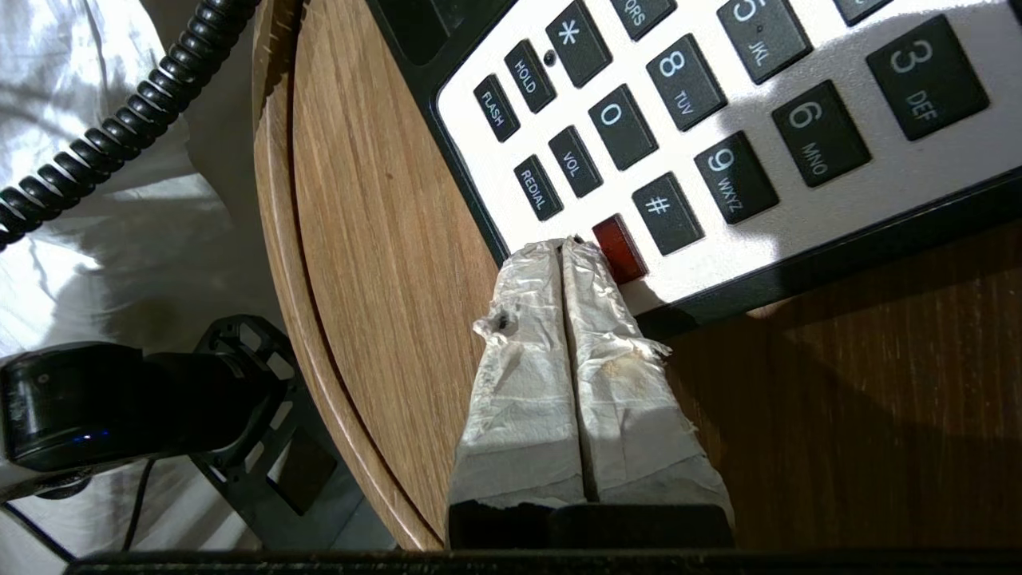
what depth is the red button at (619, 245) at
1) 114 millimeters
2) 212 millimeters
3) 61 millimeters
1)
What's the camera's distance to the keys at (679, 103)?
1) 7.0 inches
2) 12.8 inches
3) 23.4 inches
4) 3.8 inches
4)
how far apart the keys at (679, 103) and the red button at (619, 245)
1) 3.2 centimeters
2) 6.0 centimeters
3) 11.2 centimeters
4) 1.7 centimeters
1)
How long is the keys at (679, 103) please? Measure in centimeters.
1.5 centimeters
